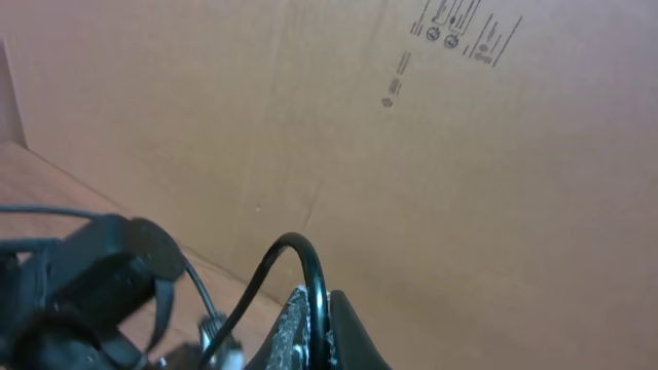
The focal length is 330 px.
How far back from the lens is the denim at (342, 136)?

This photo doesn't show any denim.

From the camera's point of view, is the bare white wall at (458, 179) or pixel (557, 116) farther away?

This photo doesn't show any bare white wall.

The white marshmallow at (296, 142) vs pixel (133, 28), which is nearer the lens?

I can't see the white marshmallow here.

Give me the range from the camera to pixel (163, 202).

77.3 centimetres.

